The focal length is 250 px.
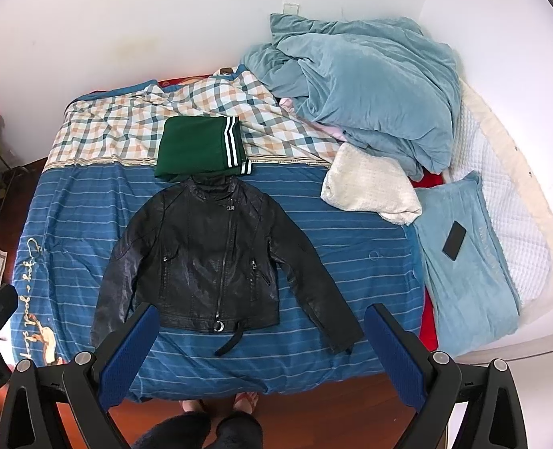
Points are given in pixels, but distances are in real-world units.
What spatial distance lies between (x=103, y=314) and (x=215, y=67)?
123.0cm

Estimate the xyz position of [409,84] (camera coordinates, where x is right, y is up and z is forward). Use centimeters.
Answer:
(47.5, 49.5, 67.1)

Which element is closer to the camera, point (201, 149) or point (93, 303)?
point (93, 303)

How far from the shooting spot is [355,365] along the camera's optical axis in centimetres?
59.7

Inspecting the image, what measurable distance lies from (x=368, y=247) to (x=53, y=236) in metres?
1.104

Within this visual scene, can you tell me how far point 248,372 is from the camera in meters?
0.541

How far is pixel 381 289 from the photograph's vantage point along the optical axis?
0.685 meters

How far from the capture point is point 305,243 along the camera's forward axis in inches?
28.92

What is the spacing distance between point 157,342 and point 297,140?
0.827m

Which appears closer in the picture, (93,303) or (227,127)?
(93,303)

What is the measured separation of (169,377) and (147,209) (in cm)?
51.7

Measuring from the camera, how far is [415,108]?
2.261 feet

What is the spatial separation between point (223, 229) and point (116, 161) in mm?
545

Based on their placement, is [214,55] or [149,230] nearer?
[149,230]

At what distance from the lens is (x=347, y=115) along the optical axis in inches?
30.53

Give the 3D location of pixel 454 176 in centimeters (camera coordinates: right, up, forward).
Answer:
(80.8, 22.6, 88.5)

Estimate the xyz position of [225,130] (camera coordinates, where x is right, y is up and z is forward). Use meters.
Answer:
(-0.178, 0.337, 0.823)

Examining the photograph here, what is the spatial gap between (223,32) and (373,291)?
4.190 feet

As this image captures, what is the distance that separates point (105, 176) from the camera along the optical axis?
762mm

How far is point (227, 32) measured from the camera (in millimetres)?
908

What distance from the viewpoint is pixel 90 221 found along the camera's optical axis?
26.46 inches
